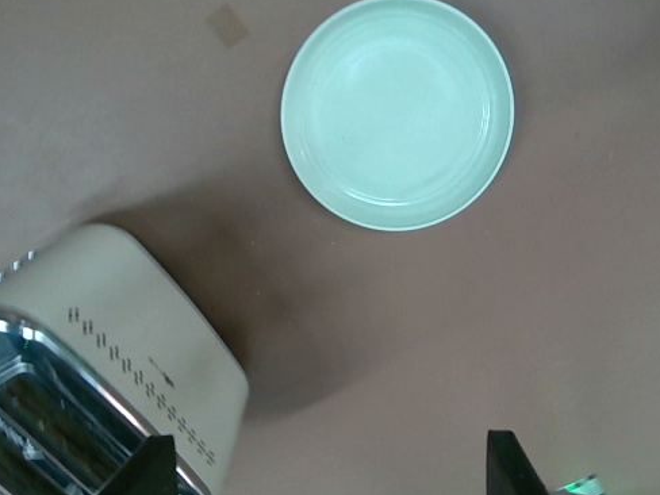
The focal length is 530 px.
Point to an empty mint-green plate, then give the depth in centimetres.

<399, 112>, 46 cm

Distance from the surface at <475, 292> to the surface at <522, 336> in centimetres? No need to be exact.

8

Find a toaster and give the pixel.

<80, 376>

